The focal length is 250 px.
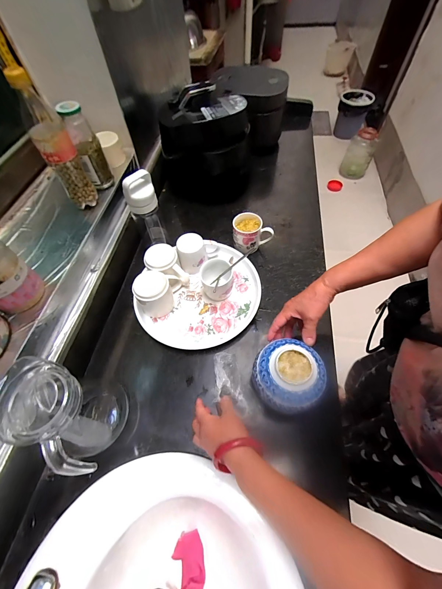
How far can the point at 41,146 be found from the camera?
0.45 meters

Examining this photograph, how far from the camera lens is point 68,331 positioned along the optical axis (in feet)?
1.59

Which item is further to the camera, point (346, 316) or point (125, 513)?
point (346, 316)

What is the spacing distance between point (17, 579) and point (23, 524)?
66 mm

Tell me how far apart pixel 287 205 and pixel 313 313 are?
1.666ft

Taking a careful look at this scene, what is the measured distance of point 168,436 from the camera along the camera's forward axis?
47.1 centimetres

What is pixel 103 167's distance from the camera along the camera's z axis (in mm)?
561

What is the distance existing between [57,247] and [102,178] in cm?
19.8

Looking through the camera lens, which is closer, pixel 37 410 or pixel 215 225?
pixel 37 410

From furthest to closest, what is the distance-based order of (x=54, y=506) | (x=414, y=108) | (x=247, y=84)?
(x=414, y=108) → (x=247, y=84) → (x=54, y=506)

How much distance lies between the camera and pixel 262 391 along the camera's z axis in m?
0.42

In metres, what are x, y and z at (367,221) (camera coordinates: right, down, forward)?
(1.060, -0.525, 1.793)

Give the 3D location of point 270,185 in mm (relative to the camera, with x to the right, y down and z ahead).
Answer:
(176, -386, 877)

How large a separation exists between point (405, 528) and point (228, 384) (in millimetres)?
492

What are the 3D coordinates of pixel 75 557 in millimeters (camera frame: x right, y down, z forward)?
(-223, 402, 379)

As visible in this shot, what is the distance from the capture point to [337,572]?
0.776ft

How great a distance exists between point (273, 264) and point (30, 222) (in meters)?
0.58

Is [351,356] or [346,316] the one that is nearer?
[351,356]

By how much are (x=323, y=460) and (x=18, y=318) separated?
2.707ft

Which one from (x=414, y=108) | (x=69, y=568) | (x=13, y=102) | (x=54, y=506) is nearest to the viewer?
(x=69, y=568)

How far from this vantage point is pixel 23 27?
0.51m

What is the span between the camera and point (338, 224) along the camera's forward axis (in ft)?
6.06

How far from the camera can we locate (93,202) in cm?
56.5
